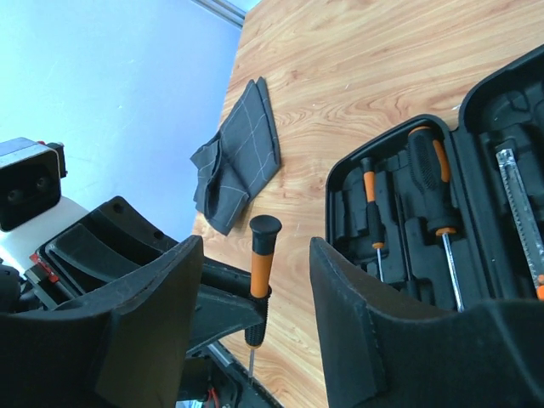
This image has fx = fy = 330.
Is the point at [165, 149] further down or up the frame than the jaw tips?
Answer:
up
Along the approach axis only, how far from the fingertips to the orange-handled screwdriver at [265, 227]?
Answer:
0.4 inches
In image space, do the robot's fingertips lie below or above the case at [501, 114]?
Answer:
below
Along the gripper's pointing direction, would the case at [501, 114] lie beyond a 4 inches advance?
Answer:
yes
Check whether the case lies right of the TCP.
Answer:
yes
